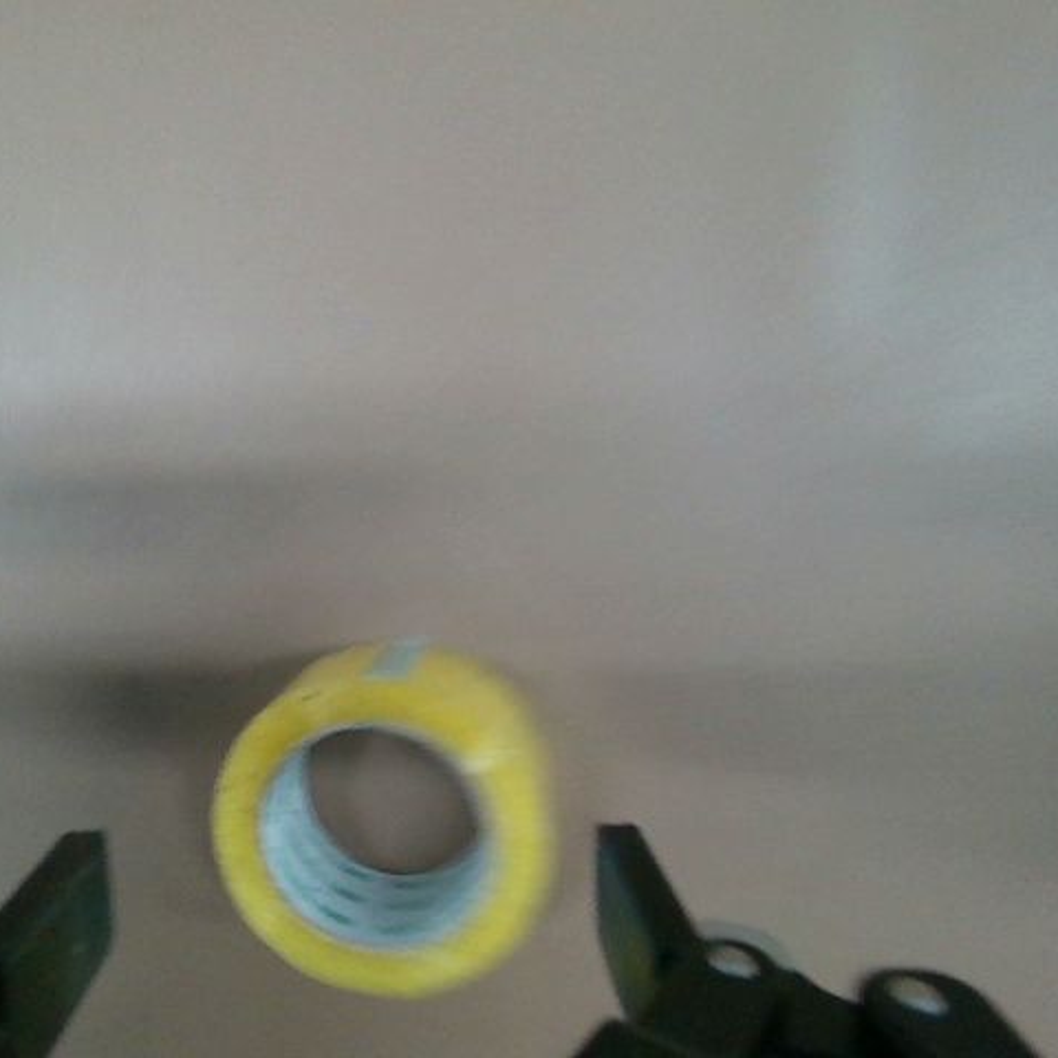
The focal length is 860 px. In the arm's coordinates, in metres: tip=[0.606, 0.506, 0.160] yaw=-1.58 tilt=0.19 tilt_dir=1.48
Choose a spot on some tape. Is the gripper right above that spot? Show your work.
Tape: pixel (360, 926)
Going straight down, the gripper lands at: (444, 678)
Offset right in the image ≈ -0.029 m
Offset up in the image ≈ -0.088 m
Image right, in the arm's axes = (cos(yaw), sin(yaw)) = (cos(-1.58), sin(-1.58)) = (-0.009, -1.000)
Image up, in the arm's axes = (-sin(yaw), cos(yaw)) = (1.000, -0.009)
Move = offset right * image right + offset up * image up = -0.029 * (-0.009, -1.000) + (-0.088) * (1.000, -0.009) = (-0.088, 0.030) m
Target = tip + move = (0.606, 0.506) + (-0.088, 0.030) = (0.518, 0.536) m
Length of the move = sqrt((-0.088)^2 + 0.030^2) = 0.093 m
Lined up (within 0.02 m)? 0.093 >= 0.02, so no
